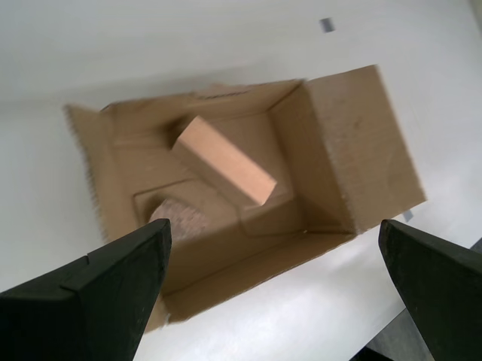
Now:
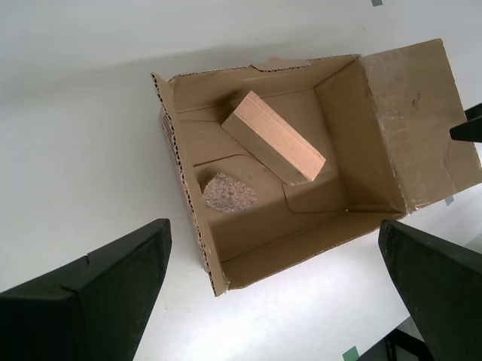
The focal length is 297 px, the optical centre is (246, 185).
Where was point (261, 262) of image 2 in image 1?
[210, 291]
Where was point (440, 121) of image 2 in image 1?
[381, 142]
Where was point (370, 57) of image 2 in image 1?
[313, 82]
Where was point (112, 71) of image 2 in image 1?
[53, 98]
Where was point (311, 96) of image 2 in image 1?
[264, 119]
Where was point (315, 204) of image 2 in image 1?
[272, 227]
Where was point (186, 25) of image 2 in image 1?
[134, 52]
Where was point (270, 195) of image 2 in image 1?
[224, 219]
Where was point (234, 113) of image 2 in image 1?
[180, 139]
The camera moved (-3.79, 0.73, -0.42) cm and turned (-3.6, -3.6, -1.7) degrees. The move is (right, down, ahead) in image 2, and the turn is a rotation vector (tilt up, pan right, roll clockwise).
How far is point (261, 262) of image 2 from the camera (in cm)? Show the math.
Match in image 1: (210, 291)
Lens distortion: small
With the camera's turn undone = (210, 291) rotated by (3.6, 3.6, 1.7) degrees = (227, 269)
Parallax in x = 227 − 261 = -34 px
Pixels from centre = 227 − 246 = -19 px
Depth = (focal length × move right − pixels from centre × move ahead) / parallax = (297 × (-3.79) − (-19) × (-0.42)) / (-34) = (-1125.63 − 7.98) / (-34) = -1133.61 / (-34) = 33.3 cm
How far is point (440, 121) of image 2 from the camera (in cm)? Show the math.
Match in image 1: (381, 142)
Lens distortion: small
With the camera's turn undone = (381, 142) rotated by (3.6, 3.6, 1.7) degrees = (407, 126)
Parallax in x = 407 − 440 = -33 px
Pixels from centre = 407 − 246 = 161 px
Depth = (focal length × move right − pixels from centre × move ahead) / parallax = (297 × (-3.79) − 161 × (-0.42)) / (-33) = (-1125.63 − (-67.62)) / (-33) = -1058.01 / (-33) = 32.1 cm
